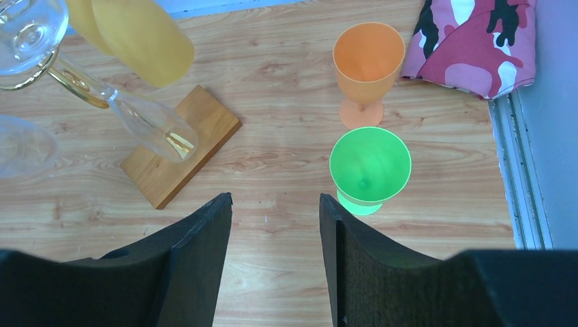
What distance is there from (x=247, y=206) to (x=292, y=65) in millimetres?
274

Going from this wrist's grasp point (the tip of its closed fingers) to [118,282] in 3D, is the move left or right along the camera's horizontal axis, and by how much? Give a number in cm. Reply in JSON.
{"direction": "left", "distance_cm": 2.3}

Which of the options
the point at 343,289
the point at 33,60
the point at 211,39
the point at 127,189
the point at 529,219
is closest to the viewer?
the point at 343,289

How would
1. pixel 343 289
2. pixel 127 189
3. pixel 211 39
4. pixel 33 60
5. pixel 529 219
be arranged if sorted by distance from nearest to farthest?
1. pixel 343 289
2. pixel 33 60
3. pixel 529 219
4. pixel 127 189
5. pixel 211 39

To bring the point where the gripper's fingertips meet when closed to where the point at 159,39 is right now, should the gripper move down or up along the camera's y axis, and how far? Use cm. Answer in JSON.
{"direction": "up", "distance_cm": 15.4}

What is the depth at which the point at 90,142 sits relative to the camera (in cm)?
59.1

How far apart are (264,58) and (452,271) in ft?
1.883

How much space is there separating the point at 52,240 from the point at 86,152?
0.176 metres

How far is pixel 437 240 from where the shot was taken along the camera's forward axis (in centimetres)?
42.0

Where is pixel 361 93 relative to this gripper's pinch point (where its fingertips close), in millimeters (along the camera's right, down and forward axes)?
(100, -105, 217)

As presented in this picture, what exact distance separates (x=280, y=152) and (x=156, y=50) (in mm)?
252

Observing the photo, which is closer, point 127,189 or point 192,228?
point 192,228

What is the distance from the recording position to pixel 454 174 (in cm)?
44.0

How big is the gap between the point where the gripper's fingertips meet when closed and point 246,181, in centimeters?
35.9

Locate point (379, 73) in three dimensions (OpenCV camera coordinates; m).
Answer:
(0.134, -0.126, 0.419)

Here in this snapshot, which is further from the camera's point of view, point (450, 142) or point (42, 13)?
point (450, 142)

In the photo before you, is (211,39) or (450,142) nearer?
(450,142)

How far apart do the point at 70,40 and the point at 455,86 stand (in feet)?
2.696

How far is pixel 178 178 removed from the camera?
50.8 centimetres

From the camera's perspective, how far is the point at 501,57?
42.3cm

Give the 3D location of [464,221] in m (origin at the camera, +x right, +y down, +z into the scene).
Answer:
(0.257, 0.087, 0.420)

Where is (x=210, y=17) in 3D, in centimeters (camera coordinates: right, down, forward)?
(-16.2, -30.8, 62.1)

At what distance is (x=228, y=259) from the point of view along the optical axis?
471mm

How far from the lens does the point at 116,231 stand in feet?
1.719

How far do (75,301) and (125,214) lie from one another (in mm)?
556

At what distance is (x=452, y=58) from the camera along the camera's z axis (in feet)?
1.450

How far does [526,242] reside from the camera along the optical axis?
1.353 ft
